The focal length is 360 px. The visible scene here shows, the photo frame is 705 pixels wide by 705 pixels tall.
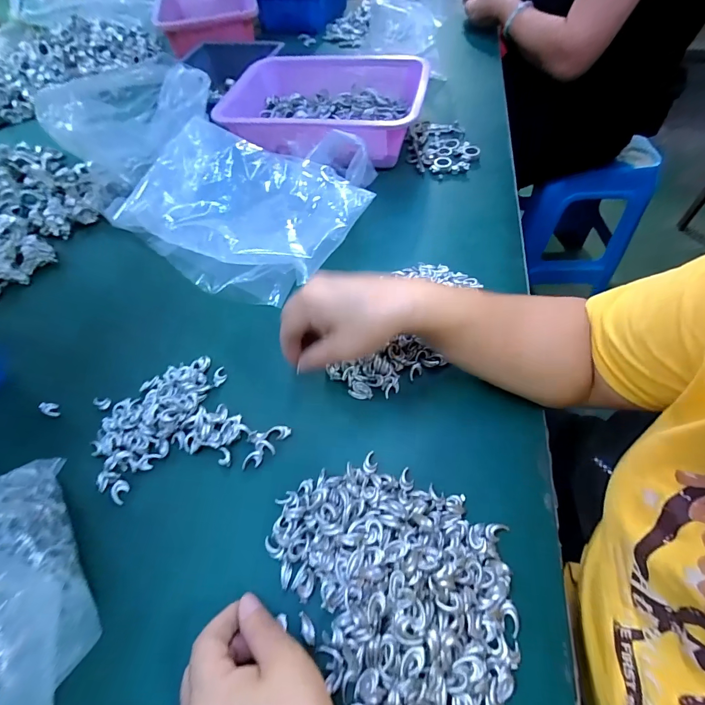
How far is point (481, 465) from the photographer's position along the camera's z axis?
0.317 meters

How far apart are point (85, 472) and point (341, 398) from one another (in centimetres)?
24.1

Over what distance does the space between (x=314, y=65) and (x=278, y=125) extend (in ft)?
0.670

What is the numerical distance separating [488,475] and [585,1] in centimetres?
81.4

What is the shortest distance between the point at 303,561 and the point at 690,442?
0.259 metres

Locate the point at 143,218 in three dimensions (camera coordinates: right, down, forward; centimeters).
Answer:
(-26.7, -17.1, 47.2)

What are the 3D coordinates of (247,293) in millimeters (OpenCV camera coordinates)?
(-127, -71, 444)

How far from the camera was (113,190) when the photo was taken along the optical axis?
562mm

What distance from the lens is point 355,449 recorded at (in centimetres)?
33.2

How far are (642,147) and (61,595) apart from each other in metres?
1.273

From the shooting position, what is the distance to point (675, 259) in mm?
1439

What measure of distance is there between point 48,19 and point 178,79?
83.4cm

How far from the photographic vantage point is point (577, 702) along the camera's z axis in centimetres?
22.6

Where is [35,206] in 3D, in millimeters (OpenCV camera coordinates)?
(-484, -223, 568)

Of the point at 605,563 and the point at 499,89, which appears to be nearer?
the point at 605,563

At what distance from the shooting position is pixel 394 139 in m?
0.510

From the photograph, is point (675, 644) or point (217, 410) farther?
point (217, 410)

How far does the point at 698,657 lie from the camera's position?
0.534ft

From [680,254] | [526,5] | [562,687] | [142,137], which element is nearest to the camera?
[562,687]

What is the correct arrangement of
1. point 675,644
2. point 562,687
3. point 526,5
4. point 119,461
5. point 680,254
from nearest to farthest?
point 675,644, point 562,687, point 119,461, point 526,5, point 680,254

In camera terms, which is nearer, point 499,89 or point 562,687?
point 562,687

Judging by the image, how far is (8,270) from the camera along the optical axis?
47.9 cm

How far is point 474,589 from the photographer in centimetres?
25.5
